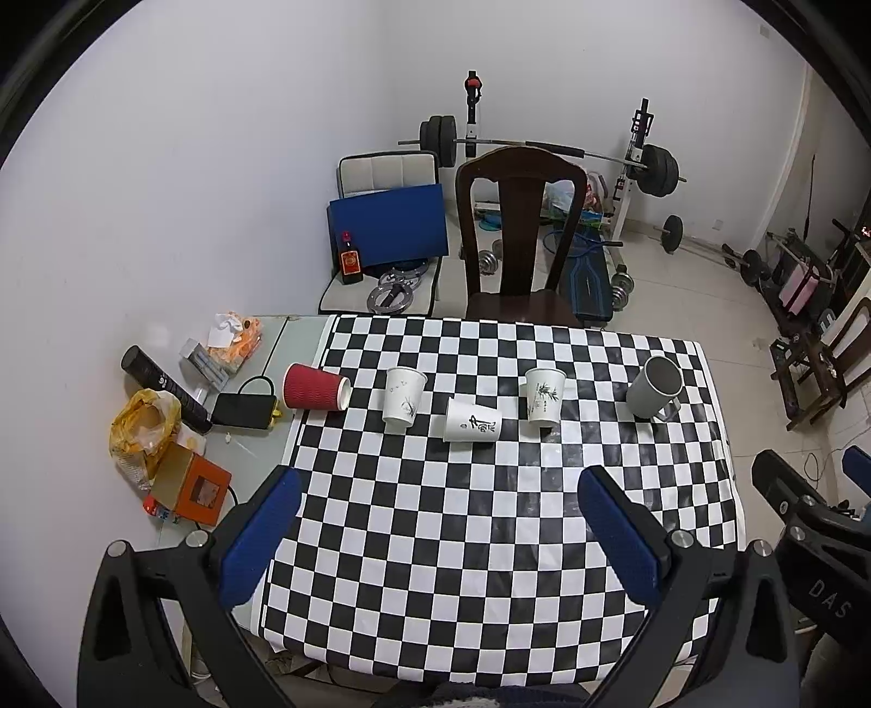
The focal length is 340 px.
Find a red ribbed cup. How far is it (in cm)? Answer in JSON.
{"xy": [313, 389], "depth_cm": 55.4}
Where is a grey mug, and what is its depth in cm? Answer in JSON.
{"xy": [651, 396], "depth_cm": 49.0}
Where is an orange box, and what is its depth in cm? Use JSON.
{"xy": [189, 485], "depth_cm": 41.5}
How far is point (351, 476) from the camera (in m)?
0.529
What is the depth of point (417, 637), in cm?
37.6
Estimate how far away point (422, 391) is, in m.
0.574
